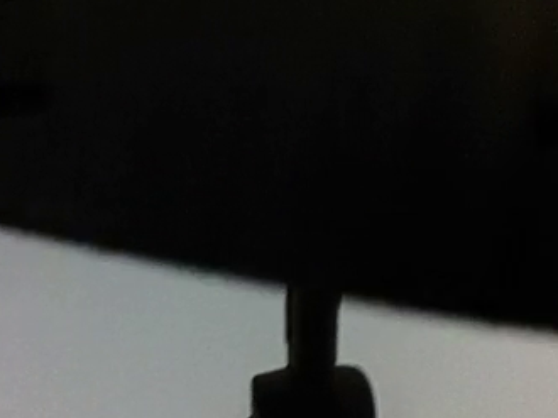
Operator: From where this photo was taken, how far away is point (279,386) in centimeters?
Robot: 8.1 centimetres.
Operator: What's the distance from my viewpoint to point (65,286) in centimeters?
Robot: 37.9 centimetres.
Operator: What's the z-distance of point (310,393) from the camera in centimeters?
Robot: 8.0 centimetres.
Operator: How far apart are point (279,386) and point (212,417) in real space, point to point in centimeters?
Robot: 21.1 centimetres.
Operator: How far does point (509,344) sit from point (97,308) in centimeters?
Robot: 25.9 centimetres.
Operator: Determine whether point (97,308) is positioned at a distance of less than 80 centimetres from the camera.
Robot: Yes.
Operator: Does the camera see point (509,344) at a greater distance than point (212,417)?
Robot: Yes.
